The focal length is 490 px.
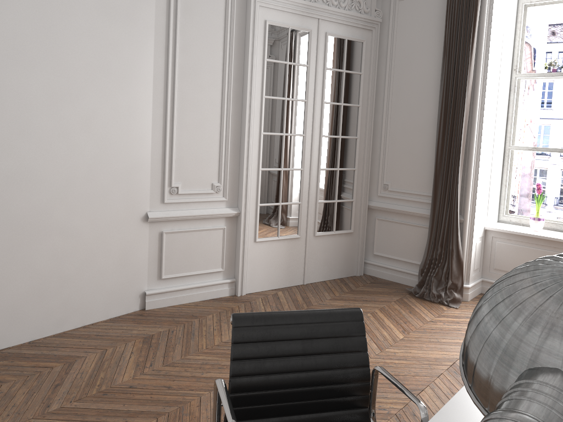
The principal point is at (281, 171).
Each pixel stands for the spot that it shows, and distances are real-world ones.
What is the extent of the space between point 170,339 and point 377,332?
62.6 inches

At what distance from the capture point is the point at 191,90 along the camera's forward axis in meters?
4.10

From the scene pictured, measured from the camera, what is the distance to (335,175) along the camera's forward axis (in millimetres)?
5008

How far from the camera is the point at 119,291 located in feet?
12.7

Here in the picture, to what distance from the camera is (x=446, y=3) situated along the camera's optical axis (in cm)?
474

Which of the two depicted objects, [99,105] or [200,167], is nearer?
[99,105]

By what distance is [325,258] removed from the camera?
5.04 m

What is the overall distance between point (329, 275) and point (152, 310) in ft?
6.25

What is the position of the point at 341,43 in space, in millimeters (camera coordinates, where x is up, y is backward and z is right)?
(1284, -4876, 599)

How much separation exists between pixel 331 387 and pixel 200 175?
2802 millimetres

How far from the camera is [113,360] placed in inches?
124

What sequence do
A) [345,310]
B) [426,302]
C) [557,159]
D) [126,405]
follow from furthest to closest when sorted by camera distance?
[557,159]
[426,302]
[126,405]
[345,310]

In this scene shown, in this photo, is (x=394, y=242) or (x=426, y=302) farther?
(x=394, y=242)

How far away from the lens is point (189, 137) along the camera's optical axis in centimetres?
413

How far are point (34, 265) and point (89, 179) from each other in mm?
691

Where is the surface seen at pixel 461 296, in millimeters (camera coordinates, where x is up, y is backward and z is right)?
(-1164, -4528, 1672)

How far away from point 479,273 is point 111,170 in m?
3.63

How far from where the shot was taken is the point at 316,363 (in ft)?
5.39

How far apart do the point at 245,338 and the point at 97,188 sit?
242 cm

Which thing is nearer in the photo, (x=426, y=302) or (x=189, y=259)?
(x=189, y=259)

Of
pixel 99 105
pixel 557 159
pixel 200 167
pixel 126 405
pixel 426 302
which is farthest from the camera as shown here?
pixel 557 159

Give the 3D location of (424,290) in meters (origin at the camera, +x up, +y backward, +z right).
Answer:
(-1.14, -4.66, 1.37)

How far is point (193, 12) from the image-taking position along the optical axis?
4.04m
